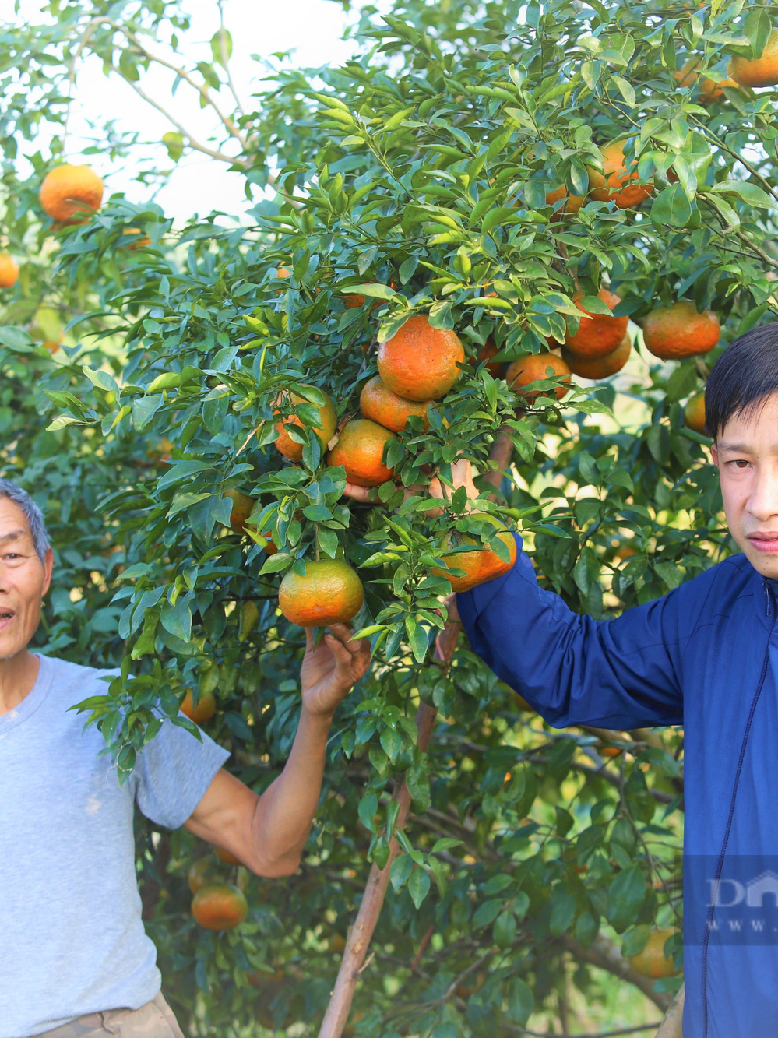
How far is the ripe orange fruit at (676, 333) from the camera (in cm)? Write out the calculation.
Edge pixels: (642, 329), (720, 329)
Physical size ≈ 12.0 cm
Apparent size = 720 - 642 = 78 px
Focal length ≈ 1200 px
Distance = focal length × physical size / apparent size = 1200 × 12.0 / 78 = 184.6 cm
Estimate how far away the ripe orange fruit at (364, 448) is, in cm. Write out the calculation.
Edge pixels: (362, 418), (362, 486)
Physical size ≈ 8.5 cm
Apparent size = 486 - 418 = 68 px
Distance = focal length × physical size / apparent size = 1200 × 8.5 / 68 = 150.0 cm
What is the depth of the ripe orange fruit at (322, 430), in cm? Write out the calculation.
Edge pixels: (277, 448), (336, 414)
Physical size ≈ 8.2 cm
Apparent size = √((336 - 277)² + (448 - 414)²) = 68 px
Distance = focal length × physical size / apparent size = 1200 × 8.2 / 68 = 144.7 cm
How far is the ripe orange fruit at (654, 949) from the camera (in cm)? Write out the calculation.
Edge pixels: (654, 926), (654, 978)
Physical size ≈ 10.8 cm
Apparent size = 978 - 926 = 52 px
Distance = focal length × physical size / apparent size = 1200 × 10.8 / 52 = 249.2 cm
